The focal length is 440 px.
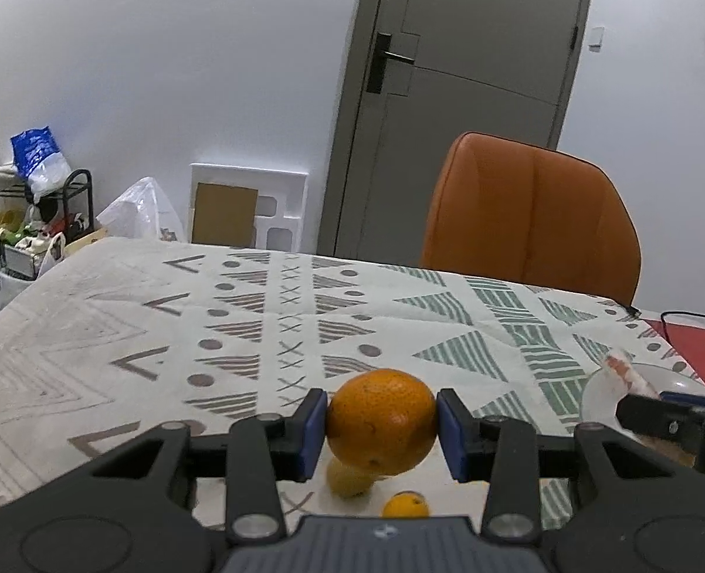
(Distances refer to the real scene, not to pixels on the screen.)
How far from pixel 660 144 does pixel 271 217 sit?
4.533 feet

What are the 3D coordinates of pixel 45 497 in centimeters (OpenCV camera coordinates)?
(-5.6, 3.7, 5.7)

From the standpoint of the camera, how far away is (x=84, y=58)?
133.0 centimetres

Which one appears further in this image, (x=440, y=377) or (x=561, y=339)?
(x=561, y=339)

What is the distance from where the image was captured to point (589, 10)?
130.7 centimetres

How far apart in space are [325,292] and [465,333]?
5.46 inches

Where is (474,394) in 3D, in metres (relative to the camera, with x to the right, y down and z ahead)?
(0.090, 0.080, 0.309)

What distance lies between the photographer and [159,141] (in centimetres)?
152.0

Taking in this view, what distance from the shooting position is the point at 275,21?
1.353 metres

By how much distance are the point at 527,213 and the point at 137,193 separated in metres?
1.303

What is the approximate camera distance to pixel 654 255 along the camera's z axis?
102.4 centimetres

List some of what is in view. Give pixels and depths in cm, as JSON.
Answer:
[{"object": "orange", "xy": [383, 423], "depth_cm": 13.0}, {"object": "worktop", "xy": [95, 326], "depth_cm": 31.1}, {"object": "yellow fruit", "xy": [348, 481], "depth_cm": 21.4}]

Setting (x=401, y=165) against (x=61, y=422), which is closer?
(x=61, y=422)

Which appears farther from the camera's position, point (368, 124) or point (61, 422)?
point (368, 124)

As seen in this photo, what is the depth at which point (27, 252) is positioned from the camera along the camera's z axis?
1246mm

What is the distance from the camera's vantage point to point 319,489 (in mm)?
222

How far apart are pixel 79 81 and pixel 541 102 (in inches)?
73.51

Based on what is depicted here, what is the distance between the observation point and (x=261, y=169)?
1578mm
